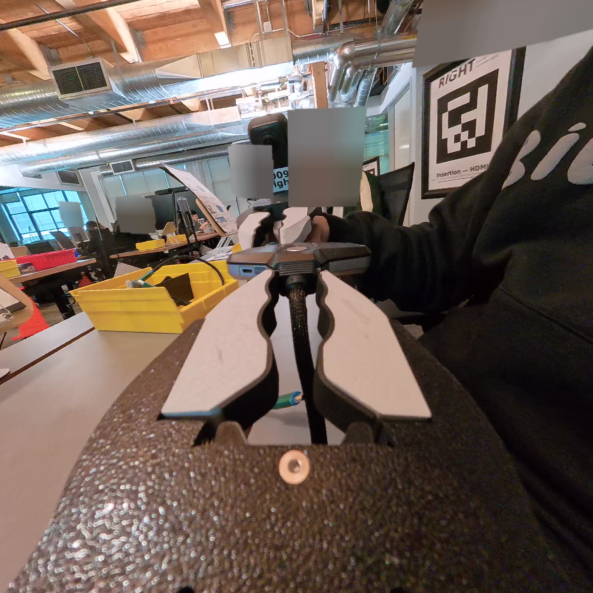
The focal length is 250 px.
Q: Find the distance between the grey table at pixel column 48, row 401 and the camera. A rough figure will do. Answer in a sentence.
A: From where the picture was taken, the grey table at pixel column 48, row 401 is about 34 cm away.
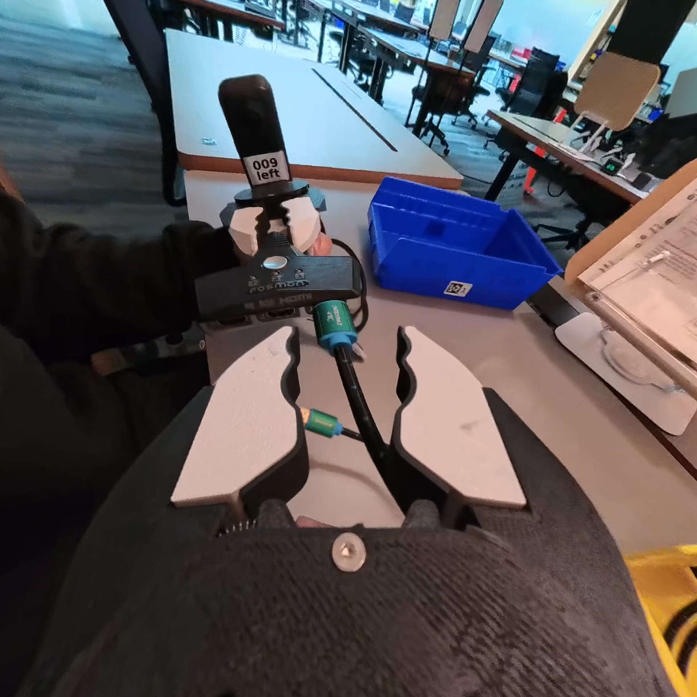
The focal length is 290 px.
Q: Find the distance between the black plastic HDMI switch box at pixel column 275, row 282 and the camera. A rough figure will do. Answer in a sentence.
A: From where the picture was taken, the black plastic HDMI switch box at pixel column 275, row 282 is about 16 cm away.
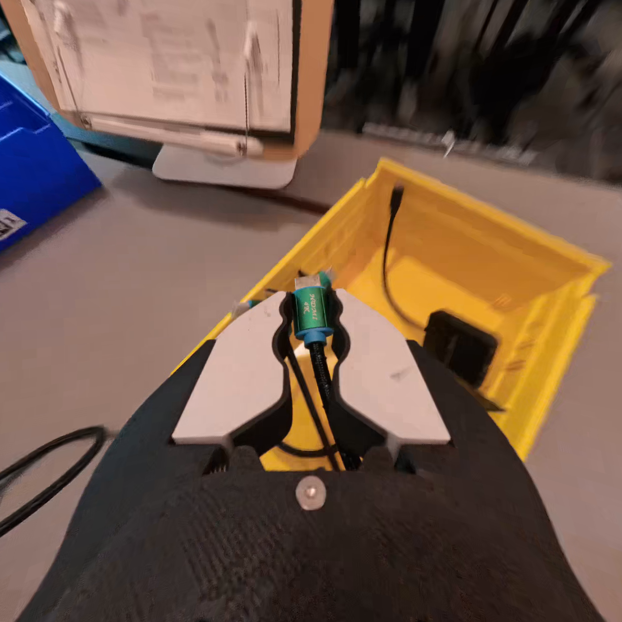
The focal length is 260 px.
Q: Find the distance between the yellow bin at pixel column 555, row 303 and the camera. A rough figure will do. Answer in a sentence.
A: From where the picture was taken, the yellow bin at pixel column 555, row 303 is about 23 cm away.
